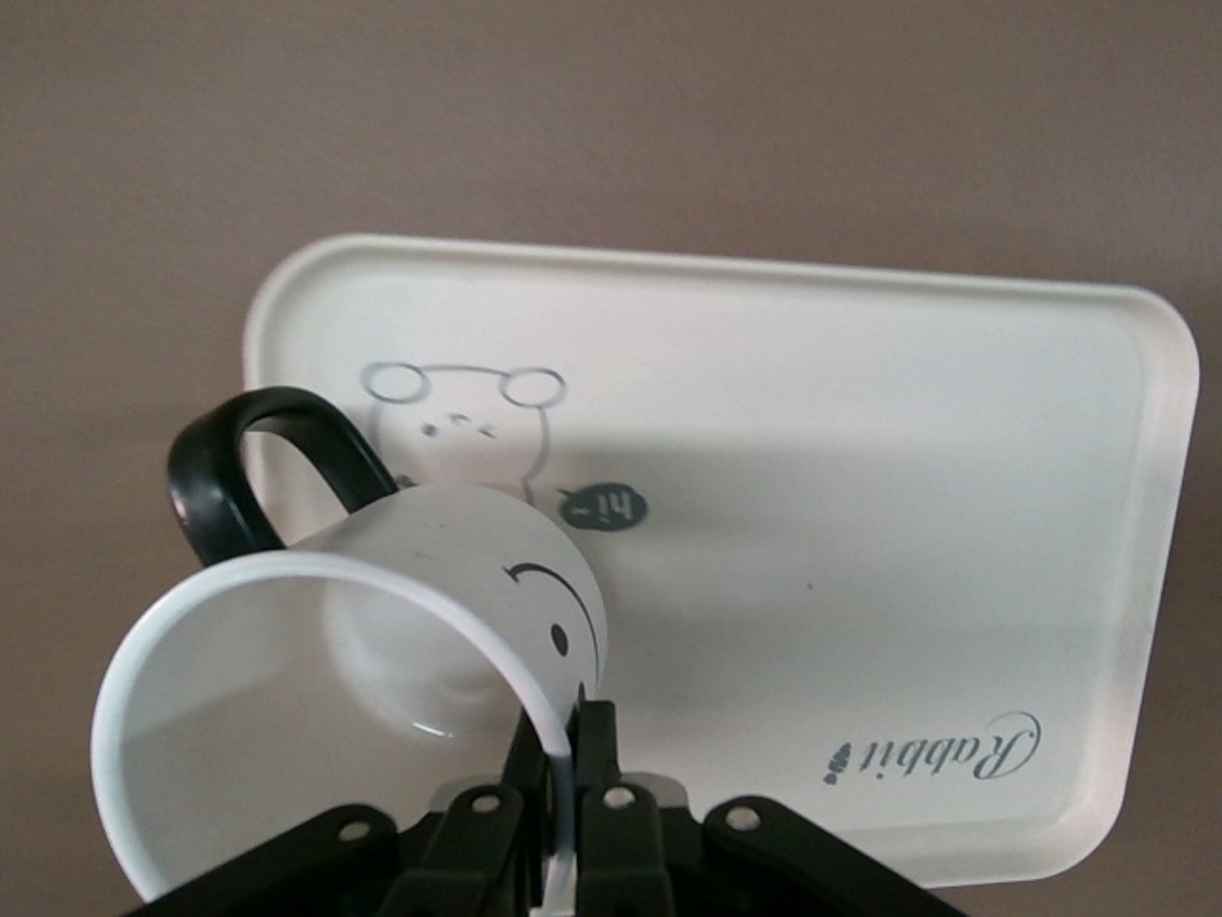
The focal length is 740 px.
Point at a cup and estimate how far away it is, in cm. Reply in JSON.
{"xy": [358, 663], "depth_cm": 20.2}
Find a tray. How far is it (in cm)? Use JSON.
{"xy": [867, 501], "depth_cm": 25.2}
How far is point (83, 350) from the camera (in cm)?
20.9
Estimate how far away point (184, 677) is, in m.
0.15
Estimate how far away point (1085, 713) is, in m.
0.28
